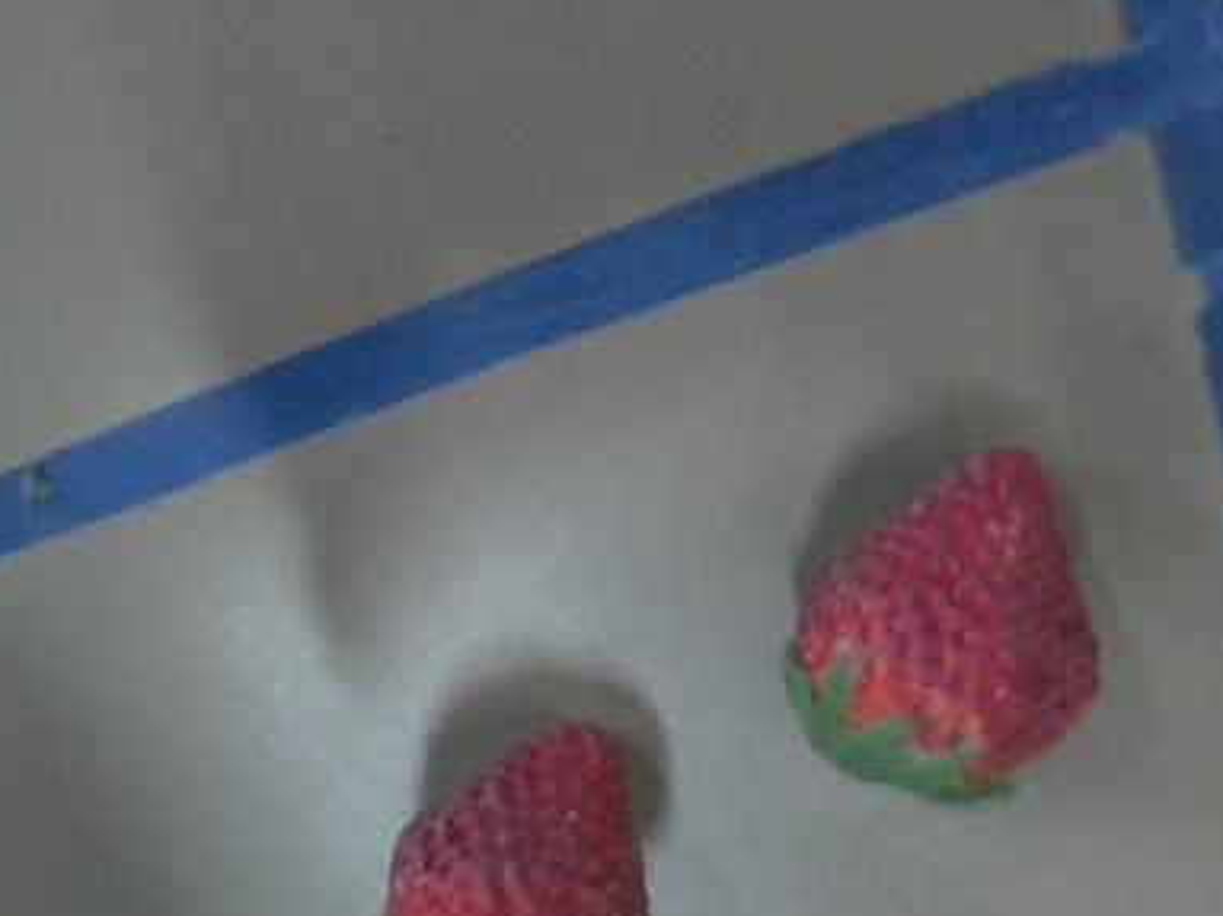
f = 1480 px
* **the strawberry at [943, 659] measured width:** 3.2 cm
